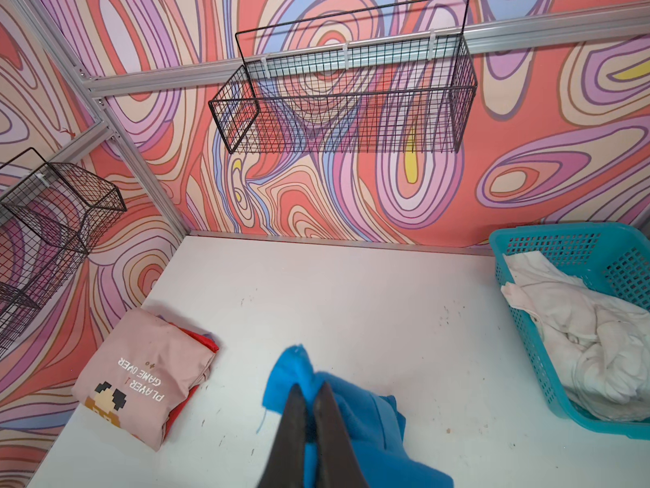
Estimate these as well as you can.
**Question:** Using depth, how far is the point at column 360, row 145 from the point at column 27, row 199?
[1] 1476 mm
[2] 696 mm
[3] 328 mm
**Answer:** [2]

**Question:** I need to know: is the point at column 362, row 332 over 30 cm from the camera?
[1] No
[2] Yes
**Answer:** [2]

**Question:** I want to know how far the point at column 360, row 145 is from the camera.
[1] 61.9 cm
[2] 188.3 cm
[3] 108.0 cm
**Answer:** [1]

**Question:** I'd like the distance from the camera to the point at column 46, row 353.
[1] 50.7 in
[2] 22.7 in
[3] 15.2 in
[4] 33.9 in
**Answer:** [2]

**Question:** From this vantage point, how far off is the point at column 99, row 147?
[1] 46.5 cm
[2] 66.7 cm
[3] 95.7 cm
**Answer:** [2]

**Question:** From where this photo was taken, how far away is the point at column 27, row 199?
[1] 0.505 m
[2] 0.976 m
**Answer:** [1]

